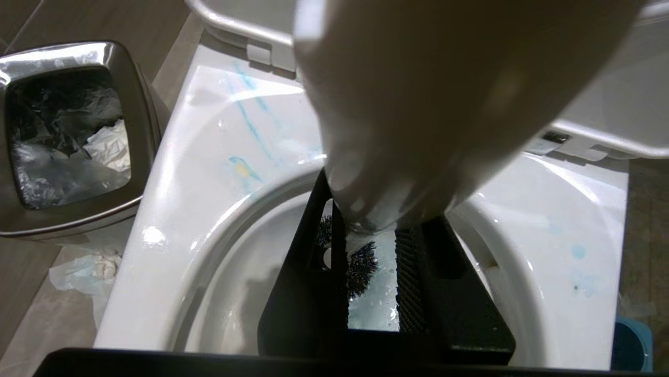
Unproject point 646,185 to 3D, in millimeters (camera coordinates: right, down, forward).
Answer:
(734, -5, 798)

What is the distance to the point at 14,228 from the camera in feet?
1.09

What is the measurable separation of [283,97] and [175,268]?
0.15m

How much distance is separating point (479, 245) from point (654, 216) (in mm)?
750

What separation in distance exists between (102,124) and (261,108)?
37.8 centimetres

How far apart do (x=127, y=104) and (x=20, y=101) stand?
125mm

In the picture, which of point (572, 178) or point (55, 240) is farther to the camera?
point (55, 240)

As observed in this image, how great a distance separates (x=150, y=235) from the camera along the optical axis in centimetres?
23.9

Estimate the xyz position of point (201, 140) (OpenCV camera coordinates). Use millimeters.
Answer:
(-106, -37, 261)

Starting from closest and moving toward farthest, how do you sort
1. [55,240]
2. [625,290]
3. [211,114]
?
[211,114]
[55,240]
[625,290]

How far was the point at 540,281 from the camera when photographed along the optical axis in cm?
27.2

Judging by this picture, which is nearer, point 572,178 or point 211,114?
point 211,114

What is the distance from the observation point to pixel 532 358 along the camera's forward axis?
10.71 inches

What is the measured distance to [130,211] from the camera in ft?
1.20

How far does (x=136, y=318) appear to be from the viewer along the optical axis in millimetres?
225

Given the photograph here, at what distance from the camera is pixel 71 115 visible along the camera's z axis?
1.506 feet

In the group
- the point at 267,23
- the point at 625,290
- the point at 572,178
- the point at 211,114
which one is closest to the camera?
the point at 267,23

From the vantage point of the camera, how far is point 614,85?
21.8cm

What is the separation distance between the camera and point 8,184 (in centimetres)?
35.1

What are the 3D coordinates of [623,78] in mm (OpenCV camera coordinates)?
(180, -69, 211)

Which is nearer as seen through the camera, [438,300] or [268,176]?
[438,300]

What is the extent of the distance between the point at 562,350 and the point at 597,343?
1.26 inches

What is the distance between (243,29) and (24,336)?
670 mm
